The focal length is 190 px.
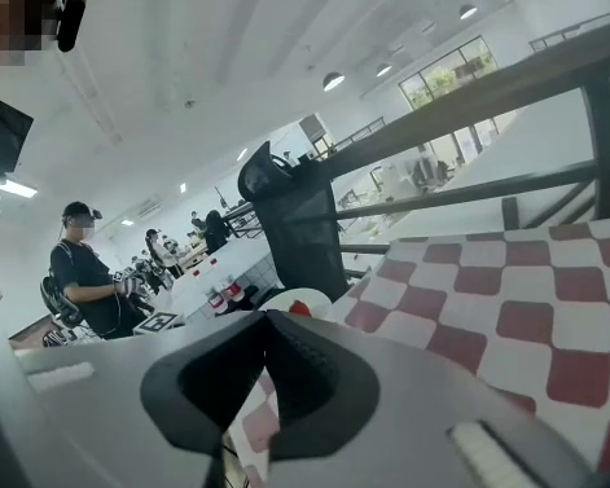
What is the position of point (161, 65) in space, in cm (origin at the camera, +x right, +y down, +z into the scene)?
(-218.2, -282.7, 181.8)

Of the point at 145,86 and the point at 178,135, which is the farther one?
the point at 178,135

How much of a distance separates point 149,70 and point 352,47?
4.925 m

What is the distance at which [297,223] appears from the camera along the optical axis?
29.09 inches

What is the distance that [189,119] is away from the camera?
3.218 metres

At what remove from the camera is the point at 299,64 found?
3.677 m

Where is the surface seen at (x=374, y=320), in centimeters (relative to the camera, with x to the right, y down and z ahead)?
(14.5, 15.7, 39.7)

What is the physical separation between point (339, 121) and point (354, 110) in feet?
2.112

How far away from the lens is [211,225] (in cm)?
241.6

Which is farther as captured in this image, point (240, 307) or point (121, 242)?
point (121, 242)

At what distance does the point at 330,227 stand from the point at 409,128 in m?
0.355

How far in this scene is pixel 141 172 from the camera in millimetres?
3373

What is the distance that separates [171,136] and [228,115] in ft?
4.628

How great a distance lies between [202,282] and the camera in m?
0.851

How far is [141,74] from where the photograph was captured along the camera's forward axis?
5.577 feet

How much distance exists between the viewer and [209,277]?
862 millimetres

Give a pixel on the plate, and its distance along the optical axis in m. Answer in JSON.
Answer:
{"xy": [308, 300], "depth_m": 0.339}

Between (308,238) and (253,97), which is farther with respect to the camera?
(253,97)
